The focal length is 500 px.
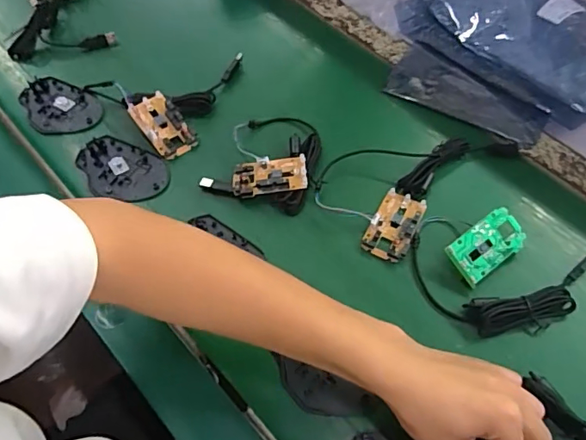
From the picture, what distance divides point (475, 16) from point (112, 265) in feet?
1.90

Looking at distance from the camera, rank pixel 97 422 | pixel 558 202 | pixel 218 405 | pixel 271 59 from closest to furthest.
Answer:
pixel 218 405 < pixel 558 202 < pixel 97 422 < pixel 271 59

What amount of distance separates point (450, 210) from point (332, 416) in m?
0.25

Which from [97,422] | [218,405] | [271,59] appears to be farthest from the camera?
[271,59]

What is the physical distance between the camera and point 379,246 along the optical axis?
0.51 metres

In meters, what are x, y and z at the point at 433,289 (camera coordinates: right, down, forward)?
(0.138, 0.069, 0.485)

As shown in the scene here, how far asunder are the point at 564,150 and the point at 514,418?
0.36 m

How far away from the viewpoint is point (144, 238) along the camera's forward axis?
356 mm

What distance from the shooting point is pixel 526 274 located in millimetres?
489

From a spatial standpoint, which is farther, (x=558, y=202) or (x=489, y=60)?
(x=489, y=60)

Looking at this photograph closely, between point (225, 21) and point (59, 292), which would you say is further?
point (225, 21)

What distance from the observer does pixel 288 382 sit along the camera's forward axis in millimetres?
437

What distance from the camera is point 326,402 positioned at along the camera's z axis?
42.5 cm

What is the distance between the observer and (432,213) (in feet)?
1.75

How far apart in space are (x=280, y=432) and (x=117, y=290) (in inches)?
7.16

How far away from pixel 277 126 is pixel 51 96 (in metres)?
0.28

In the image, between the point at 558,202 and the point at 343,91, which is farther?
the point at 343,91

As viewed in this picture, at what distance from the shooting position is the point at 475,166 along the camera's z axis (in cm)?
56.2

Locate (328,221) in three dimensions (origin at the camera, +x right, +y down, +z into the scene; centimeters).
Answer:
(3.8, 0.2, 52.9)

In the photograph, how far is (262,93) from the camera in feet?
2.14

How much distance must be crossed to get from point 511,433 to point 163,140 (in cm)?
45.6

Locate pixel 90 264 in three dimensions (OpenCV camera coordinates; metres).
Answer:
(-0.129, 0.029, 0.335)

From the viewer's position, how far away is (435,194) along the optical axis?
545 millimetres
